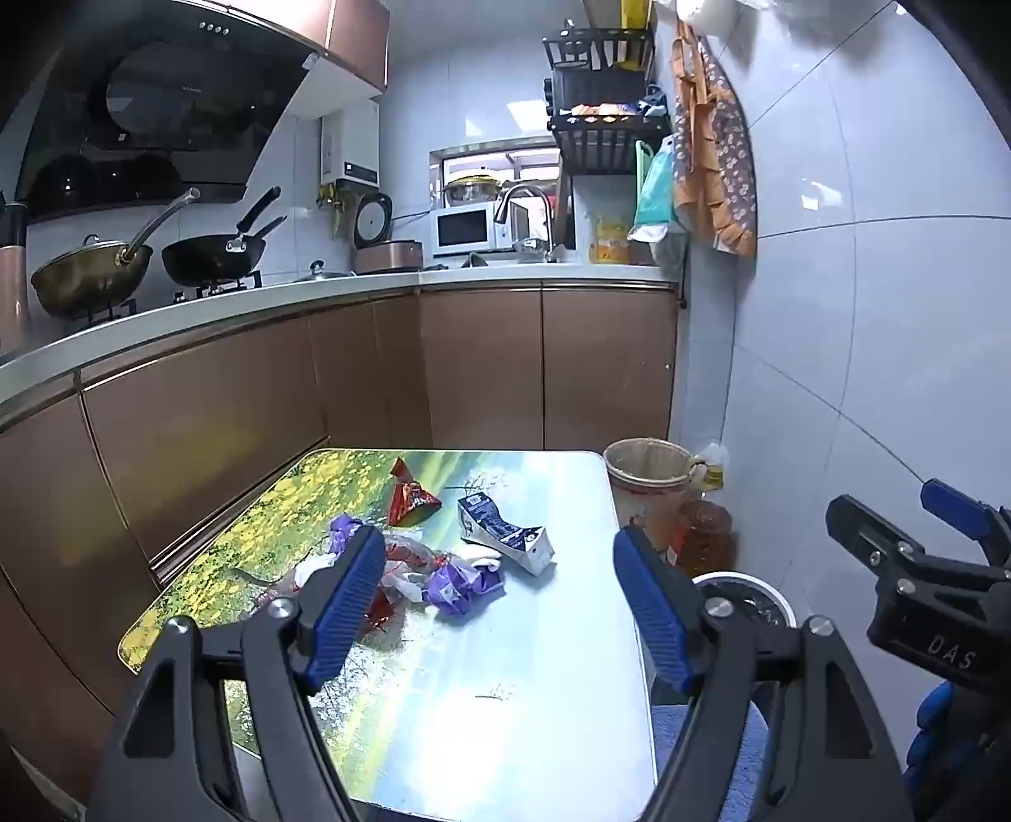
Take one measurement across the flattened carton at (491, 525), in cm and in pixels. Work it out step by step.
True size ≈ 13.0 cm
Edge pixels: (457, 506), (553, 561)
Size in the image = sqrt((553 - 457)^2 + (561 - 506)^2) = 111 px
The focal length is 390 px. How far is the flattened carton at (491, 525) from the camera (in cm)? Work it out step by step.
Distance from the camera = focal length * true size / size in the image = 390 * 13.0 / 111 = 45.7 cm
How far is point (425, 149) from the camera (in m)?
1.611
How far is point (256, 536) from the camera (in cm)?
47.7
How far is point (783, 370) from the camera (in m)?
0.655
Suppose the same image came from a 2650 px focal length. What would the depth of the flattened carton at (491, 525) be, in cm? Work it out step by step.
Distance from the camera = focal length * true size / size in the image = 2650 * 13.0 / 111 = 310.4 cm
